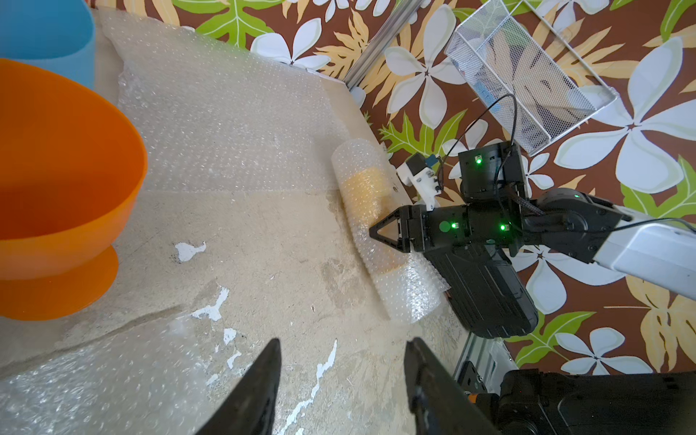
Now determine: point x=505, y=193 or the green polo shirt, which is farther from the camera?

I don't see a green polo shirt.

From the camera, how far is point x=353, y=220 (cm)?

44.3 centimetres

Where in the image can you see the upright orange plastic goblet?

x=57, y=169

